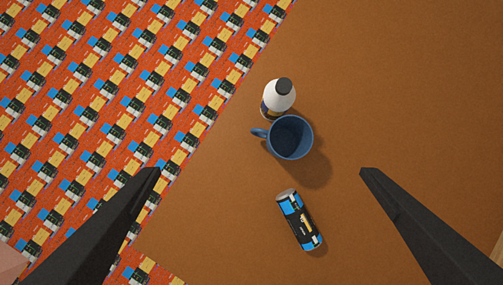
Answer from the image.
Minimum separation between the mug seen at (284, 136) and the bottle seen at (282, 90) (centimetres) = 1.2
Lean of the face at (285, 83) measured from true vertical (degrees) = 90
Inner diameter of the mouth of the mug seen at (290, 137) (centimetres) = 8.5
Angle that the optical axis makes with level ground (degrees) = 84
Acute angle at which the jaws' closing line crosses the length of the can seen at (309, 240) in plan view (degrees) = 61
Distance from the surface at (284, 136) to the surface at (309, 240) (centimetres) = 24.4
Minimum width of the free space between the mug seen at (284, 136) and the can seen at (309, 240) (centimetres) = 7.1
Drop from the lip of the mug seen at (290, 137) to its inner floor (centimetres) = 11.4
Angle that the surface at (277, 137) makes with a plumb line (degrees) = 90
